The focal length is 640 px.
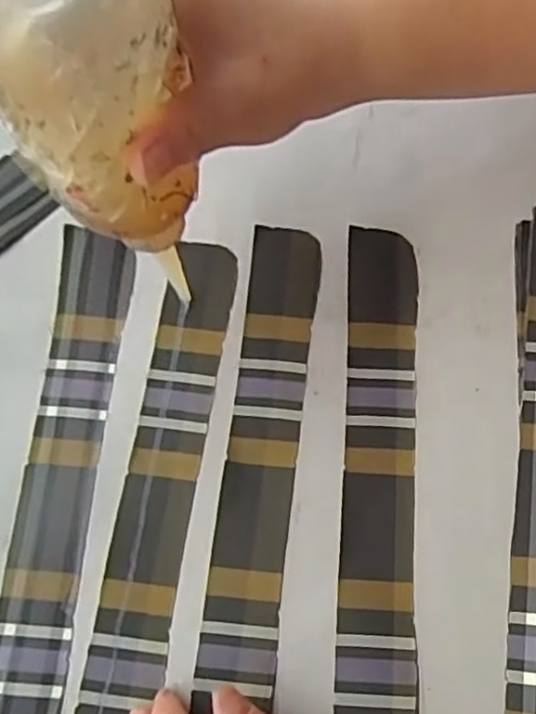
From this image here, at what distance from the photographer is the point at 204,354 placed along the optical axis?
360 mm

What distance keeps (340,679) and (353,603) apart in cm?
3.5

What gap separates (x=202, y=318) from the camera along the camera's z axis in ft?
1.221

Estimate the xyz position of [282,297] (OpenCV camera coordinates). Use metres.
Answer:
(0.012, -0.027, 0.366)

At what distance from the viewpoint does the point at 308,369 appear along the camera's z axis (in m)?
0.343

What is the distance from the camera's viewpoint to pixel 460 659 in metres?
0.259

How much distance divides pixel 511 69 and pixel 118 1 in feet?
0.625

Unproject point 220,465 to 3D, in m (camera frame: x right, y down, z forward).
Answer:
(-0.022, 0.057, 0.327)

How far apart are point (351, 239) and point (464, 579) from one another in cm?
19.0

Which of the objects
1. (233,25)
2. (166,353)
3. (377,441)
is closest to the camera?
(233,25)

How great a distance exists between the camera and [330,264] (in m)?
0.365

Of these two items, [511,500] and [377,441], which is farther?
[377,441]

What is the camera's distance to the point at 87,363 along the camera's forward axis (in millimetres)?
371

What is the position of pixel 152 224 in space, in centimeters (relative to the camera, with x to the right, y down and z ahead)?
(-4.1, -4.7, 29.1)

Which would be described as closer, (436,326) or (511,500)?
(511,500)

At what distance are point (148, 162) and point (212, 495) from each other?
14.7cm

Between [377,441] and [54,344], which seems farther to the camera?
[54,344]

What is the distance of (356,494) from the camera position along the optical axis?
306 mm

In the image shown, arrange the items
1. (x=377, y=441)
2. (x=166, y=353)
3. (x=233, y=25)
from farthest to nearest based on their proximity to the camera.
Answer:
(x=166, y=353)
(x=377, y=441)
(x=233, y=25)

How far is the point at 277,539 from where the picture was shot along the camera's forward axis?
0.304 meters

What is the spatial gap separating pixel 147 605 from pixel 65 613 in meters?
0.038

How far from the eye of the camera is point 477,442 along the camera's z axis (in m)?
0.305

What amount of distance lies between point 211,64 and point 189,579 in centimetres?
21.3
